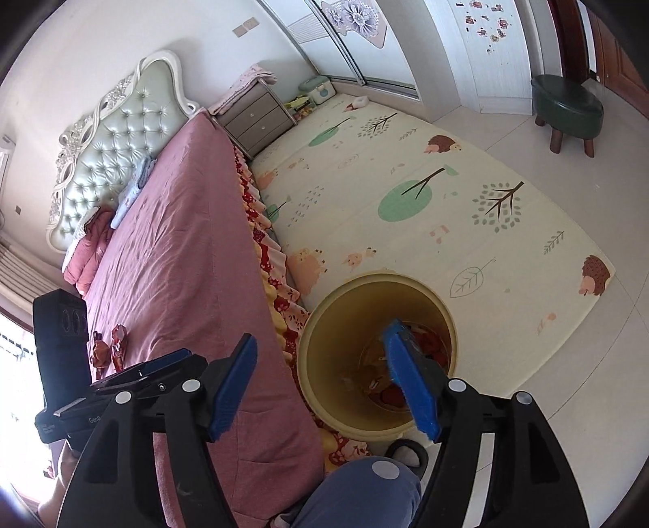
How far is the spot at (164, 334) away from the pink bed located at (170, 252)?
18.4 cm
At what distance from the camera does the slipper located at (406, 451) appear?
47.4 cm
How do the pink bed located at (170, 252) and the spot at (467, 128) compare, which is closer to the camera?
The pink bed located at (170, 252)
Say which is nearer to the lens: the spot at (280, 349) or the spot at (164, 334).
The spot at (164, 334)
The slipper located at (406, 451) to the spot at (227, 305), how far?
53.5 cm
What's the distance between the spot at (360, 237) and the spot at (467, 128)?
70.8 cm
